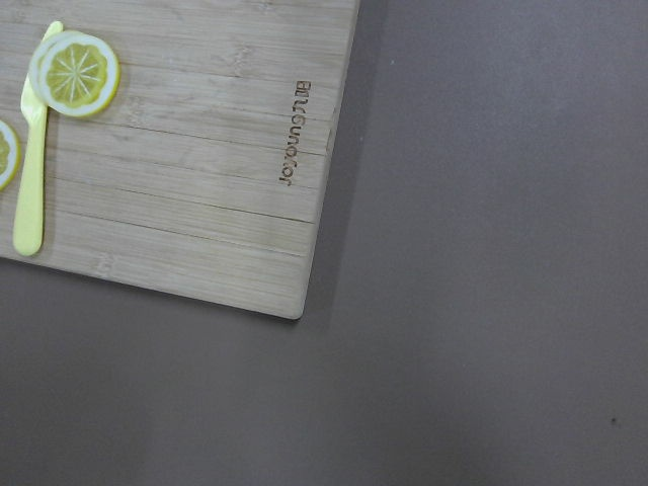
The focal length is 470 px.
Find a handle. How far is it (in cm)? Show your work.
Pixel: (27, 223)
Edge pixels: (27, 255), (31, 125)
Size in the image = √((31 − 27)² + (255 − 125)²) = 130 px
Actual size ≈ 9.5 cm
Depth = focal length × actual size ÷ size in the image = 470 × 9.5 ÷ 130 = 34.3 cm
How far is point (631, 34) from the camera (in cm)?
28.8
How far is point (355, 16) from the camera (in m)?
0.313
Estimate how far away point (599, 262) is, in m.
0.285
